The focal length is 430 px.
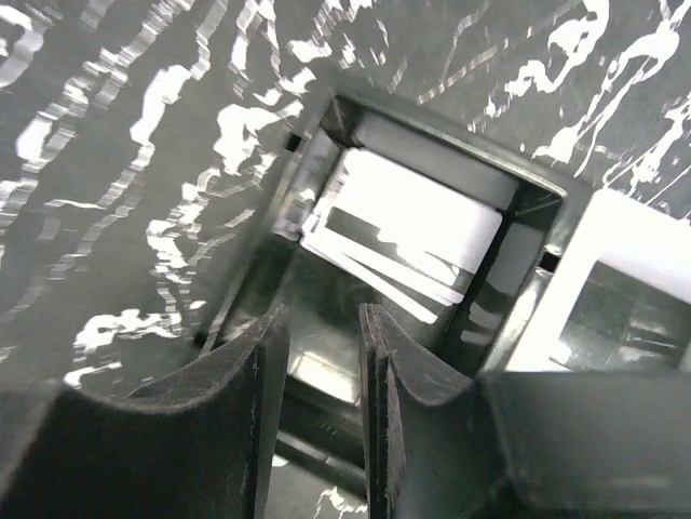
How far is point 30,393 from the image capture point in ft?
0.11

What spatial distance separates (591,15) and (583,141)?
0.233ft

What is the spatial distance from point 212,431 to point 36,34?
1.021ft

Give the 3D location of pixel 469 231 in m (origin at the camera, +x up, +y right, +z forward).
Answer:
(0.017, 0.067, 0.230)

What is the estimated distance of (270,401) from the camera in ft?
0.37

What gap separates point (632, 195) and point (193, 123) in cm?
25.8

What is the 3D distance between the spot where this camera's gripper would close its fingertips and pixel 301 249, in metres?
0.10

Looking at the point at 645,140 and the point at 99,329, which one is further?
the point at 99,329

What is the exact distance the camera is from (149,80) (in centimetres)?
25.5

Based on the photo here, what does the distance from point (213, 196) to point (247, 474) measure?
7.75 inches

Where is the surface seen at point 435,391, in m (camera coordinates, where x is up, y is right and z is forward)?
(-0.022, 0.015, 0.071)

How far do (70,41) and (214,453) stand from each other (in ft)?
0.97

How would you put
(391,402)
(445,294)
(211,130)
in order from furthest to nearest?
(211,130) → (445,294) → (391,402)

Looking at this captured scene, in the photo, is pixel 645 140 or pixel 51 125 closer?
pixel 645 140

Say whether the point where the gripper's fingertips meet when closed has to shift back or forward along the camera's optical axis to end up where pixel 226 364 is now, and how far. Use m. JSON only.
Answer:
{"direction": "back", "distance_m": 0.062}

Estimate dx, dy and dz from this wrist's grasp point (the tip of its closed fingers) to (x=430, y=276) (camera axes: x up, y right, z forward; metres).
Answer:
(0.010, 0.054, 0.083)

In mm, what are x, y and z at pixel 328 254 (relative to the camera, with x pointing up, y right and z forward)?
(5, -10, 240)

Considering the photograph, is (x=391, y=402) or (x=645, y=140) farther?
(x=645, y=140)

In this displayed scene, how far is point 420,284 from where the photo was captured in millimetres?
233

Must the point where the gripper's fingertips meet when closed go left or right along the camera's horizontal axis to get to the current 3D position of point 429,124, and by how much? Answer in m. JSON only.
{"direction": "right", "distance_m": 0.041}

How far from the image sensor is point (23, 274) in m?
0.26

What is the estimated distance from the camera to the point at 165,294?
256 millimetres

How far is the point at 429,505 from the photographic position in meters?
0.06

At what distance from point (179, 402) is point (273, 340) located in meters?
0.06

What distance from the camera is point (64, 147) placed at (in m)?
0.26

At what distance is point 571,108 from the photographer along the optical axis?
0.786 ft

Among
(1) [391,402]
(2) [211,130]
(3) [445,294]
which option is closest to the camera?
(1) [391,402]
